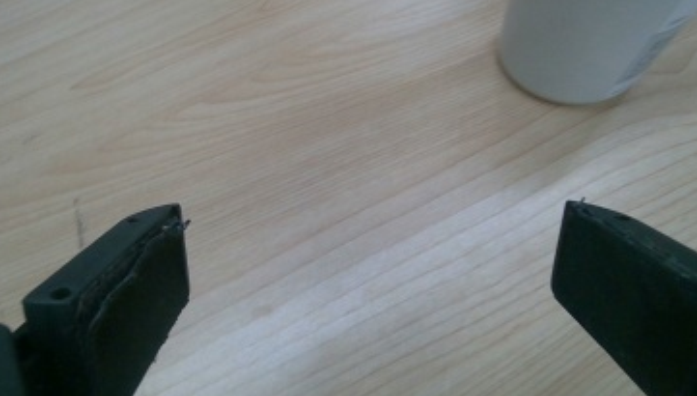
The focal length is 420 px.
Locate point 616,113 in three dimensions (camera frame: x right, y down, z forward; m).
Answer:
(0.130, -0.041, 0.209)

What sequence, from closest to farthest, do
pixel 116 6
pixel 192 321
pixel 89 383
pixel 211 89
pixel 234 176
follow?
pixel 89 383, pixel 192 321, pixel 234 176, pixel 211 89, pixel 116 6

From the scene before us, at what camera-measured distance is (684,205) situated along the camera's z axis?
187mm

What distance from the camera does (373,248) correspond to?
7.50 inches

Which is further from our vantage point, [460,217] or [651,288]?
[460,217]

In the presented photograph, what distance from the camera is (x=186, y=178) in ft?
0.703

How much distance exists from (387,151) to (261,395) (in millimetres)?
124

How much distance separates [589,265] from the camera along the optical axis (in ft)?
0.288

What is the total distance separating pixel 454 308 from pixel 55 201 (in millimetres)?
209

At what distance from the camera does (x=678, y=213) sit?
186mm

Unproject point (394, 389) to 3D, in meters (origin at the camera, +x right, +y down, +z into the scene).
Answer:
(0.018, 0.075, 0.165)

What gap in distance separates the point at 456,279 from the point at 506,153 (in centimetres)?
6.7

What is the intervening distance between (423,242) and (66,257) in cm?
17.5

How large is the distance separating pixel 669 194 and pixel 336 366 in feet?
0.532

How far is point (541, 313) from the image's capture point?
0.567 feet

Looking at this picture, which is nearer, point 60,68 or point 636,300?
point 636,300

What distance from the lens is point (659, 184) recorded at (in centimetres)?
19.2

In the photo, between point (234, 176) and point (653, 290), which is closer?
point (653, 290)

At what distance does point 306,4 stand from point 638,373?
250 mm

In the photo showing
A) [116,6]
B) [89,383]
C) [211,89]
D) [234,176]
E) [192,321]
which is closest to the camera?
[89,383]

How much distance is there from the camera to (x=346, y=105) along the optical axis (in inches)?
8.85

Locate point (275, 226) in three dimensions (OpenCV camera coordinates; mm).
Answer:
(-35, 14, 199)

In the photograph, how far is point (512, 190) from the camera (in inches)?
7.74
